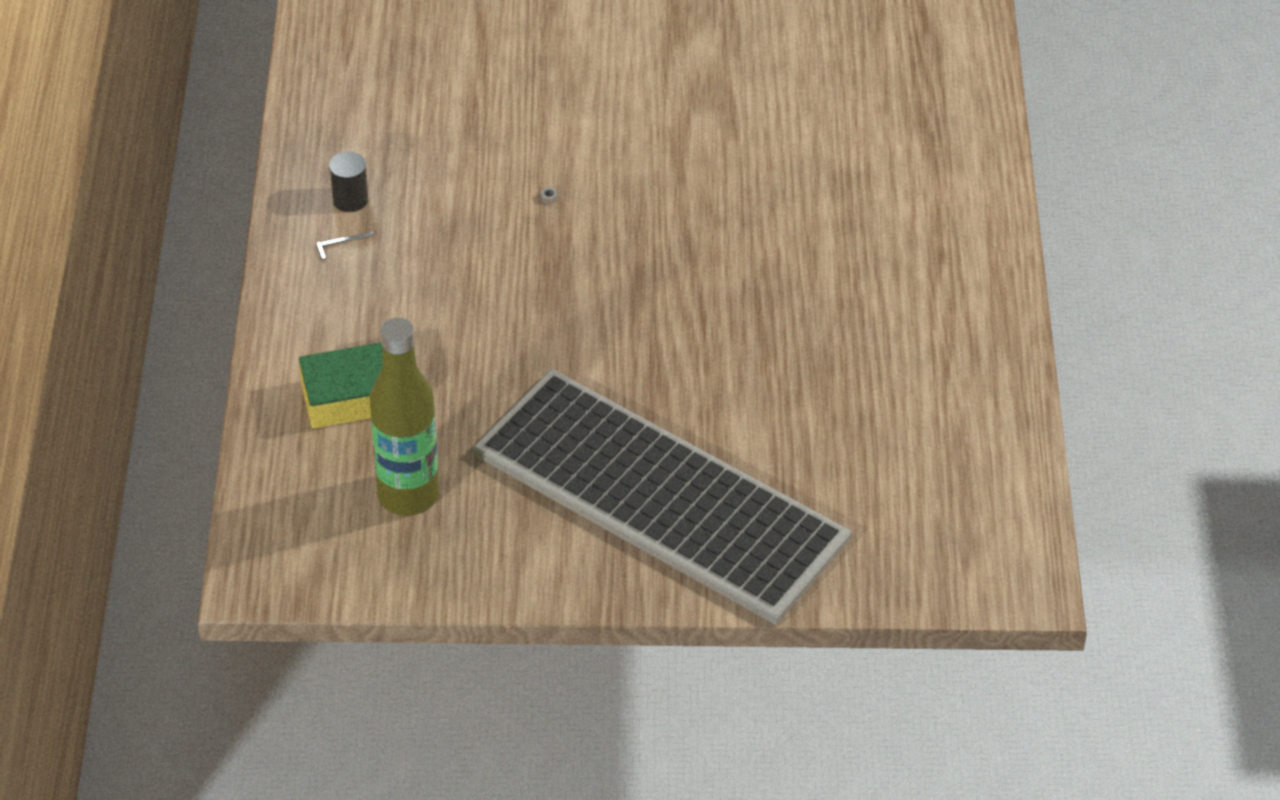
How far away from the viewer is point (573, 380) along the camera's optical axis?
3052 millimetres

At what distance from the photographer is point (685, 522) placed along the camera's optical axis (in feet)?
9.600

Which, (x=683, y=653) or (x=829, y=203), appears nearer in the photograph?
(x=829, y=203)

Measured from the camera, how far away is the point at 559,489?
2.956 metres

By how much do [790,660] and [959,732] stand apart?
0.222 m

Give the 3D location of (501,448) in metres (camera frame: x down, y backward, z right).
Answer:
(0.047, -2.987, -0.135)

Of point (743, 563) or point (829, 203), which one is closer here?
point (743, 563)

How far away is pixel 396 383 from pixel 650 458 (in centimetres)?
28.9

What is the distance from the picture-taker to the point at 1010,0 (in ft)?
11.363

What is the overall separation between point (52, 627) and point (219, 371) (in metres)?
0.682

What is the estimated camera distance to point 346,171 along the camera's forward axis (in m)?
3.190

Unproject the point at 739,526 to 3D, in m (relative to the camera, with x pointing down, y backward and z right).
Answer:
(0.121, -2.924, 0.095)

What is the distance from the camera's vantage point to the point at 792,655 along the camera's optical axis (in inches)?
144.72

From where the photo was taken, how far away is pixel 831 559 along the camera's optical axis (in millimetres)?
2913

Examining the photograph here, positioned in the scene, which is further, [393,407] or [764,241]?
[764,241]

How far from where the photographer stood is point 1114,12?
175.70 inches

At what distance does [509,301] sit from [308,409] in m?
0.253
